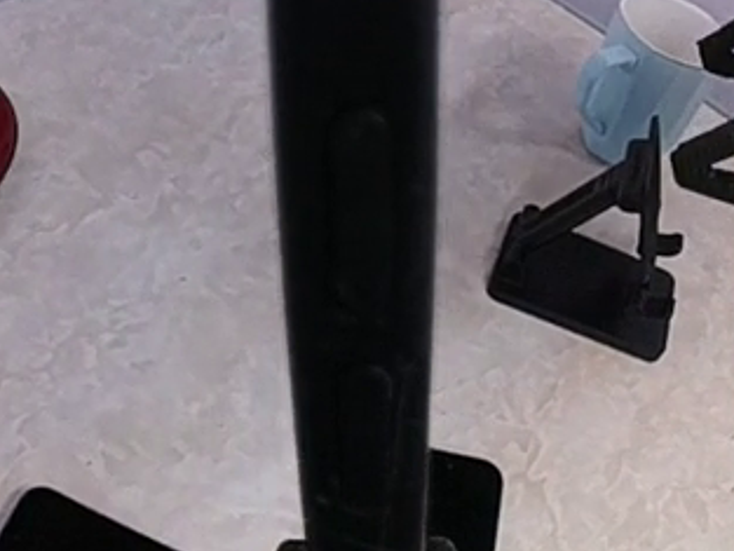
- Work out how far point (697, 477) is from the camera's viewpoint. No need to be exact. Tell me briefly.
- That's 0.43 meters.
- Work out how far point (500, 390) is from the camera's viewpoint. No need to be exact. Tell me briefly.
- That's 0.45 meters.
- Work out how far point (674, 134) is from the camera's viewpoint. No need to be exact. Tell me briefly.
- That's 0.54 meters.
- Work out how far point (10, 308) is from the camera's viewpoint. No need to be exact. Tell me briefly.
- That's 0.41 meters.
- Work out how far point (646, 298) is from the camera's viewpoint. No need to be exact. Tell me briefly.
- That's 0.49 meters.
- Work out how far point (24, 357) is from the camera's viewpoint. No need to be exact. Tell me briefly.
- That's 0.40 meters.
